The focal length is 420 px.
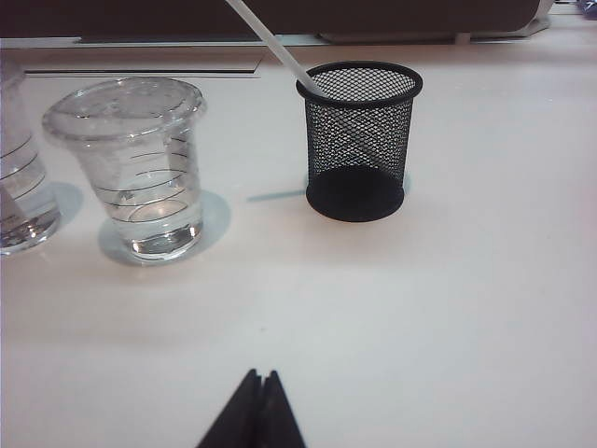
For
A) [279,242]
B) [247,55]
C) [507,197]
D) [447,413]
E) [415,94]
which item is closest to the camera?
[447,413]

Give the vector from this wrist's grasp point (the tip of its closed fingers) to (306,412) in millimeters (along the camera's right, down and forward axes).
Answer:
(10, 58, 118)

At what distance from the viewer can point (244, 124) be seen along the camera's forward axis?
1.584 ft

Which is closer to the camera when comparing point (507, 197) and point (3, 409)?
point (3, 409)

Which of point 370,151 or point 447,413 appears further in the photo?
point 370,151

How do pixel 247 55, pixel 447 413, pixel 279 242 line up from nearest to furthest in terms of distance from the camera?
1. pixel 447 413
2. pixel 279 242
3. pixel 247 55

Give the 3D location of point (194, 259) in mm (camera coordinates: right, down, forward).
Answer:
(-79, 26, 307)

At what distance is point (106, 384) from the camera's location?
0.755 ft

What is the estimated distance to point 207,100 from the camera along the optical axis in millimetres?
543

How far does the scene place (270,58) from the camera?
672 mm

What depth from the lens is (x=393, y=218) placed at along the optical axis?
336 millimetres

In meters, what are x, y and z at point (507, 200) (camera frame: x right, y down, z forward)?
(0.168, -0.018, 0.350)

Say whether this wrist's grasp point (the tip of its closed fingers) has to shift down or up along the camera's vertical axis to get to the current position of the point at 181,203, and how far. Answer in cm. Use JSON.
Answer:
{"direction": "up", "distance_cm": 5.0}

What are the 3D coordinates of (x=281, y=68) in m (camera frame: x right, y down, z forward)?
(-0.034, -0.229, 0.633)

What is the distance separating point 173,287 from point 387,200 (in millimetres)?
173

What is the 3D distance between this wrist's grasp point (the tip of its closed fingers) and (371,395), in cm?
14.1

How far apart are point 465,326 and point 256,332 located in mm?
124

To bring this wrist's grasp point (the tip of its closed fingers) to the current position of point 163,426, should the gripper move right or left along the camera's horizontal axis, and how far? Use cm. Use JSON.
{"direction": "left", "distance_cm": 6.0}

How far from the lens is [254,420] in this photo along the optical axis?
0.089m

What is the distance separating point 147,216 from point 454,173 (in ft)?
0.869

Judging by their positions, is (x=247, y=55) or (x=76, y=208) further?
(x=247, y=55)

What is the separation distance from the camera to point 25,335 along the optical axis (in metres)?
0.257

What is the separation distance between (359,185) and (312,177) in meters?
0.042

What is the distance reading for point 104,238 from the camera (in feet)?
1.080

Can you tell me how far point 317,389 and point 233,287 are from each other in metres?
0.093

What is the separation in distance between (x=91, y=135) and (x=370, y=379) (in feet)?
0.665

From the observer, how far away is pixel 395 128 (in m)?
0.297
